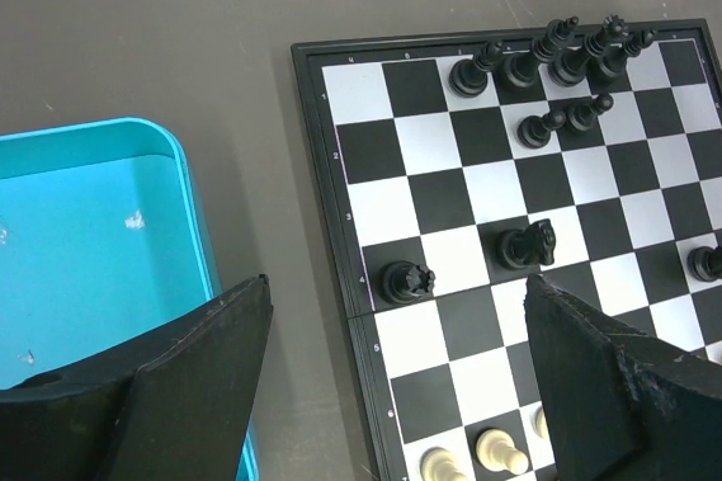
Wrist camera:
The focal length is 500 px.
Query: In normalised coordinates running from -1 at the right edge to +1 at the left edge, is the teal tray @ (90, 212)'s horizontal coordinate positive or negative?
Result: positive
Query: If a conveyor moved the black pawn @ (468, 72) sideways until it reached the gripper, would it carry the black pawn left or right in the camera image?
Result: left
